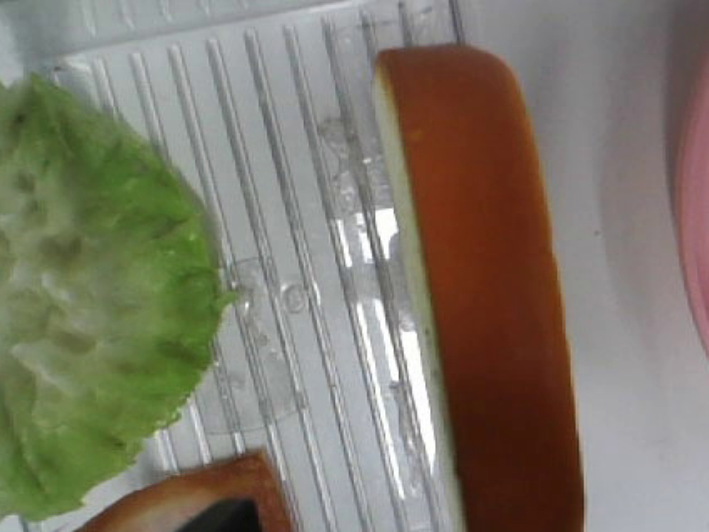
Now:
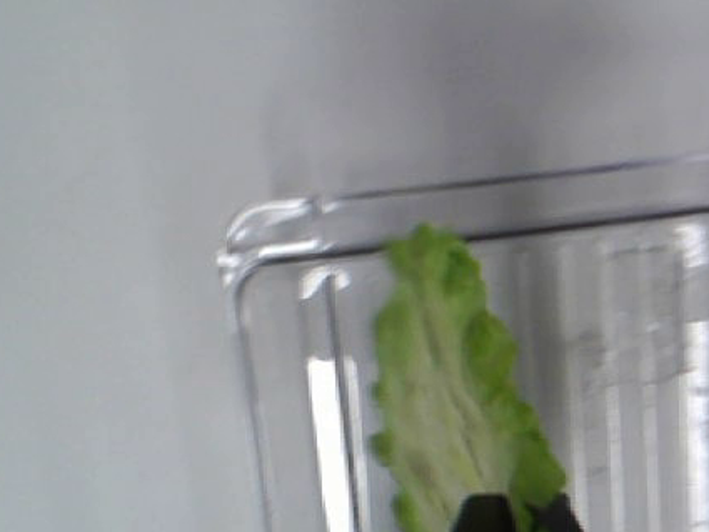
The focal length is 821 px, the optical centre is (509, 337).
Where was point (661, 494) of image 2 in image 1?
hidden
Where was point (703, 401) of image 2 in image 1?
hidden
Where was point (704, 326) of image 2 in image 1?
hidden
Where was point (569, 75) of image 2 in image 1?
out of view
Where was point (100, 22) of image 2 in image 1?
out of view
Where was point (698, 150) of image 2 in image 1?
out of view
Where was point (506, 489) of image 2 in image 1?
moved
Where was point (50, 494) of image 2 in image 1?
out of view
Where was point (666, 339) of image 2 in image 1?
hidden
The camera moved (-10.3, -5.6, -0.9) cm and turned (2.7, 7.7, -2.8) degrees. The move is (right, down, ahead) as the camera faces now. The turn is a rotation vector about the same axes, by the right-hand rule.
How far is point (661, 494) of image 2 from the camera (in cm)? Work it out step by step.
Match in image 1: hidden, so can't triangulate
Depth ≈ 25.5 cm
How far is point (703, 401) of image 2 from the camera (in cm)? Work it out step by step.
Match in image 1: hidden, so can't triangulate
Depth ≈ 24.9 cm
